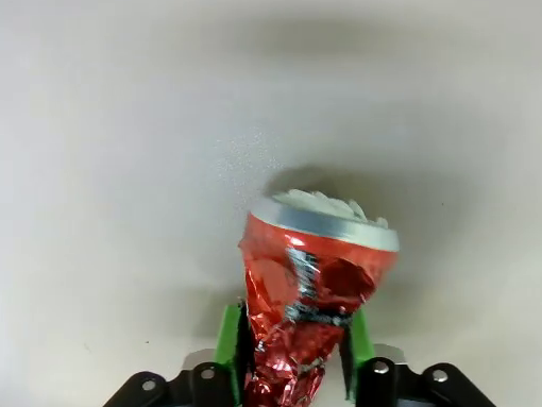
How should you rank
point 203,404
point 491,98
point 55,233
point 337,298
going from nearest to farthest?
point 203,404, point 337,298, point 491,98, point 55,233

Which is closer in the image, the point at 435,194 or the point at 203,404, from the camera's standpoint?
the point at 203,404

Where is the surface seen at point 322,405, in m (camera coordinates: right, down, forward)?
(0.025, 0.101, 0.173)

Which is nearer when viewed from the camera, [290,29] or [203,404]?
[203,404]

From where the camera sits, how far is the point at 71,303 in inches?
6.70

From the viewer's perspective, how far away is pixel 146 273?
16.3 cm

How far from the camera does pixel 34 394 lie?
0.191 m

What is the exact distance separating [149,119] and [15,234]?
0.313ft

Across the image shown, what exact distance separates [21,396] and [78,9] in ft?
0.766

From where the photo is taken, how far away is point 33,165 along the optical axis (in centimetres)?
15.5

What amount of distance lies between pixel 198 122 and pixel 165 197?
0.033m

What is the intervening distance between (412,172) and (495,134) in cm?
4.0

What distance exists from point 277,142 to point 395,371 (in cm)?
9.1

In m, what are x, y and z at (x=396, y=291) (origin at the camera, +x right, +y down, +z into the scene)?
(0.054, 0.038, 0.156)

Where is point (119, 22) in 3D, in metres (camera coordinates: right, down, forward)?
(-0.062, -0.075, 0.138)

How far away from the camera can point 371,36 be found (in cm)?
13.3

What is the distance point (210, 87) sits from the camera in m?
0.142

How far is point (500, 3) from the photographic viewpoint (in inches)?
4.86

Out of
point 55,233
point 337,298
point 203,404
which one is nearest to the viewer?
point 203,404

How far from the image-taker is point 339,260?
0.104 meters

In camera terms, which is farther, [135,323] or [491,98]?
[135,323]

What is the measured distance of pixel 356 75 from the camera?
137mm

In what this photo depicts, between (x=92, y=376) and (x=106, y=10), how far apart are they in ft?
0.602
